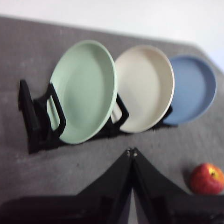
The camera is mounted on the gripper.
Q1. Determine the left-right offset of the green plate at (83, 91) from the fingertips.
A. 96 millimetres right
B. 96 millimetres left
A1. B. 96 millimetres left

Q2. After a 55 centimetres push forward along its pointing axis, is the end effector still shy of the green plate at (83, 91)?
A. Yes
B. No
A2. B. No

